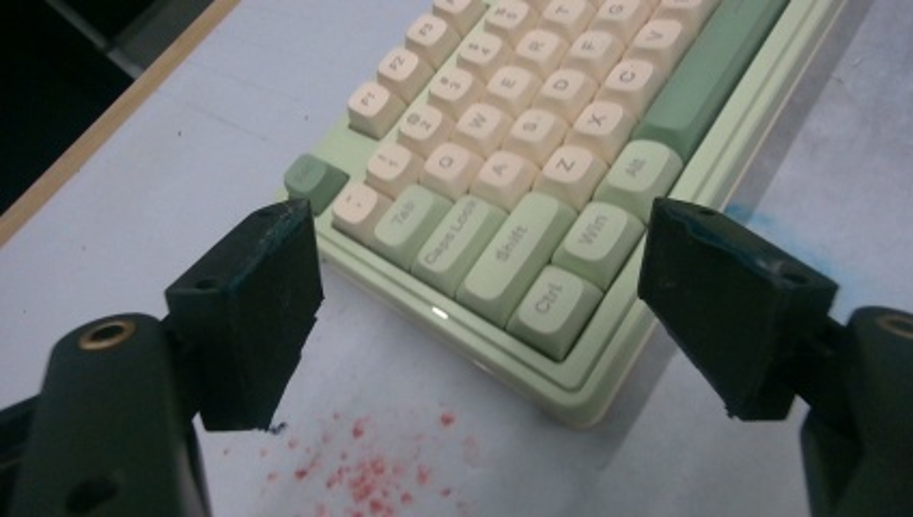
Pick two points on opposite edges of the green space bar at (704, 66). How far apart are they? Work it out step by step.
Real span ~ 1.8 cm
Edge pixels: (685, 54), (734, 85)
Apparent span = sqrt((734 - 685)**2 + (85 - 54)**2) = 58 px
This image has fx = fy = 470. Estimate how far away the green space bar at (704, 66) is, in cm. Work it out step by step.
Depth = focal length * real span / apparent span = 470 * 1.8 / 58 = 14.6 cm
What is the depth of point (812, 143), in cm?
14.7
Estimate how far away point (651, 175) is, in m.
0.131
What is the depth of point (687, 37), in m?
0.152
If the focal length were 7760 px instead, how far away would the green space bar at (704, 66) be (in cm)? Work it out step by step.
Depth = focal length * real span / apparent span = 7760 * 1.8 / 58 = 240.8 cm
